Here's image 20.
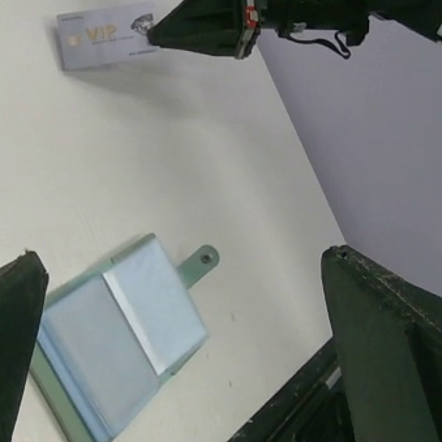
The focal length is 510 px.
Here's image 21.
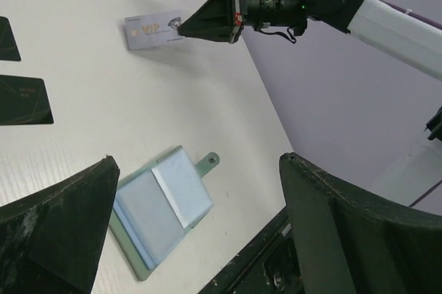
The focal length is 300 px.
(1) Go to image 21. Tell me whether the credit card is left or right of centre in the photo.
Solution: Left.
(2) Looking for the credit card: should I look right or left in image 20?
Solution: Left.
